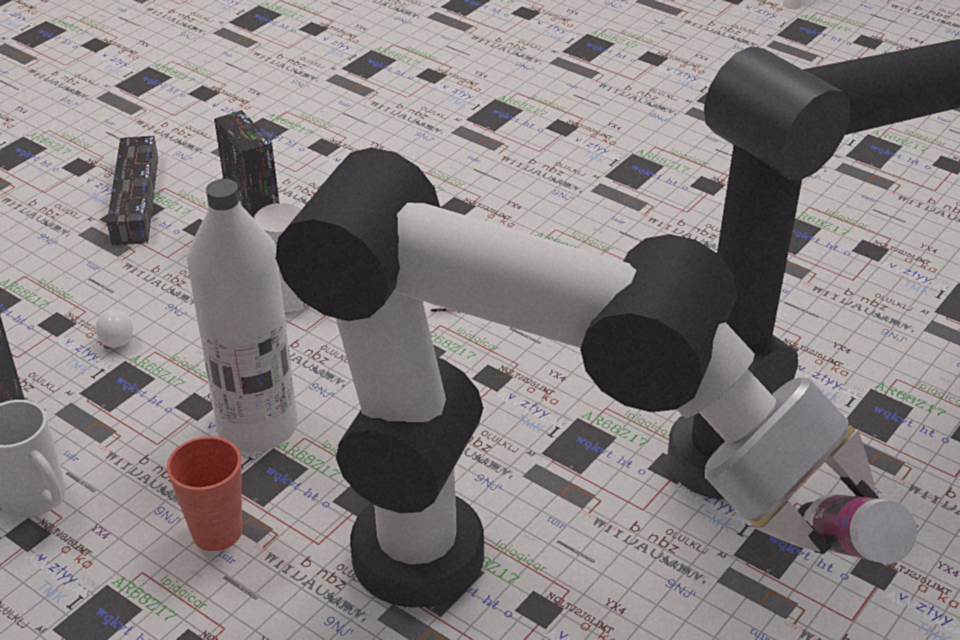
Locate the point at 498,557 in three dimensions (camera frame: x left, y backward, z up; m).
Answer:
(-0.018, -1.452, -0.234)

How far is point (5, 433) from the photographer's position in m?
1.502

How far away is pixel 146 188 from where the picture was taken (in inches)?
73.93

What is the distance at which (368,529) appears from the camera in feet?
4.711

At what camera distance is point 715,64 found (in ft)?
7.109

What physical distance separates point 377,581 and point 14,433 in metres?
0.418

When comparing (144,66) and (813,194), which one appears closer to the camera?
(813,194)

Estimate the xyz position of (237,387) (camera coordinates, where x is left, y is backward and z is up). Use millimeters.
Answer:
(248, -1508, -69)

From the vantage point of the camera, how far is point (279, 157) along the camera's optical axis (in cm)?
199.4

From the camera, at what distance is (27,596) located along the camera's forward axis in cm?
142.2

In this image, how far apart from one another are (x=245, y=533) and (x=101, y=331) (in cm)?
34.0

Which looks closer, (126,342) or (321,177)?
(126,342)

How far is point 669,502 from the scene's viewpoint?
1506 millimetres

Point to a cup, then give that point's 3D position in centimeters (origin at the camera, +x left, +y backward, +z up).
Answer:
(213, 503), at (25.5, -140.9, -17.5)

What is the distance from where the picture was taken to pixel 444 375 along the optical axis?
1.334m

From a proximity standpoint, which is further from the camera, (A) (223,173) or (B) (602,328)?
(A) (223,173)

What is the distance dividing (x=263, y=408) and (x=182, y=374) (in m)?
0.174

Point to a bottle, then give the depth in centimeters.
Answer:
(863,526), 112.9 centimeters

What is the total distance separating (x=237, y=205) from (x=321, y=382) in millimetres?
307
